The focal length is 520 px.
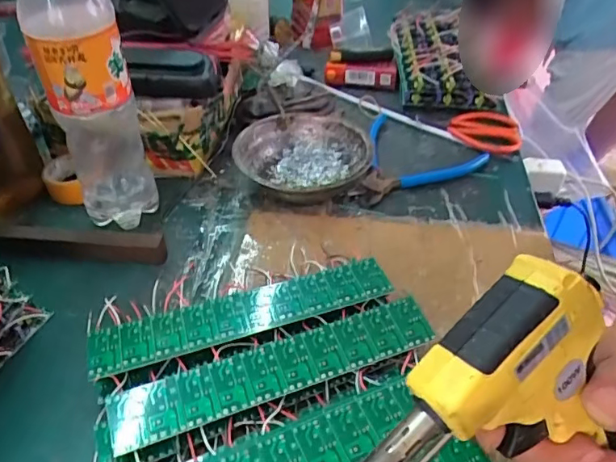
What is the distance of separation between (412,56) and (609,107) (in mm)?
888

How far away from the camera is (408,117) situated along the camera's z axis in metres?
0.594

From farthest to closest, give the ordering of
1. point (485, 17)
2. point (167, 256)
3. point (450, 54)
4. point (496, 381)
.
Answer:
1. point (485, 17)
2. point (450, 54)
3. point (167, 256)
4. point (496, 381)

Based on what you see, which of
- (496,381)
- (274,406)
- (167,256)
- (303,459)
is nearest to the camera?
(496,381)

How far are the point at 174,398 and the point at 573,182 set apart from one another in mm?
541

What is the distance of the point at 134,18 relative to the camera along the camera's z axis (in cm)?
55.8

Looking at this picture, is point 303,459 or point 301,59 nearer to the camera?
point 303,459

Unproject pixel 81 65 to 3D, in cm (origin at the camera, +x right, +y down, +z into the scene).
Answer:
(-15.3, -11.2, 34.7)

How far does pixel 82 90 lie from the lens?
1.179ft

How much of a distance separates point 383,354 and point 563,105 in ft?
3.335

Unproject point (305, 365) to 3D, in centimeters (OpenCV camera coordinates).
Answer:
(-0.1, 8.3, 32.1)

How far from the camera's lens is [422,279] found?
0.412 m

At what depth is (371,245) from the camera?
442 mm

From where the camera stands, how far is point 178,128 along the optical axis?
477mm

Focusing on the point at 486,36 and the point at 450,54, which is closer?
the point at 450,54

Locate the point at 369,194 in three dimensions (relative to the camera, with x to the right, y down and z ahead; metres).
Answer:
(0.058, -0.035, 0.492)

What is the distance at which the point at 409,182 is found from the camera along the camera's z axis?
1.658 ft

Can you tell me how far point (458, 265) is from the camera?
0.423m

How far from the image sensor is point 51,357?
36.7 centimetres

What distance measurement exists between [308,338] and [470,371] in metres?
0.148

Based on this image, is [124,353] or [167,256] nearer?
[124,353]

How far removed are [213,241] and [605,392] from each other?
1.027 feet

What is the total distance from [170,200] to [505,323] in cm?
35.8
